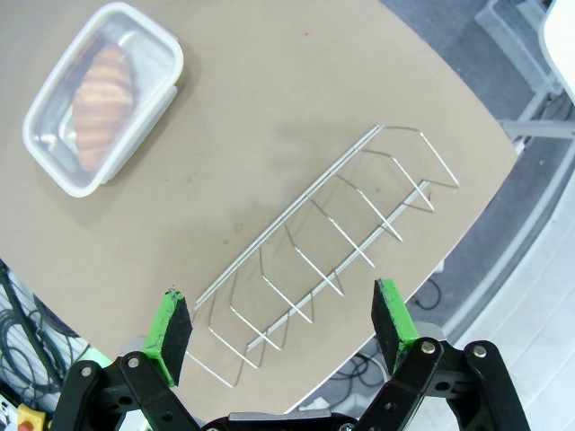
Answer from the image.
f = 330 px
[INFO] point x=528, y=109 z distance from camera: 1203mm
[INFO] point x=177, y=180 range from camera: 353mm
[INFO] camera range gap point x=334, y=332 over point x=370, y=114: 57mm
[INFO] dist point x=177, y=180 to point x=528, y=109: 1619mm
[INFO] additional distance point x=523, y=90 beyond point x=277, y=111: 840mm
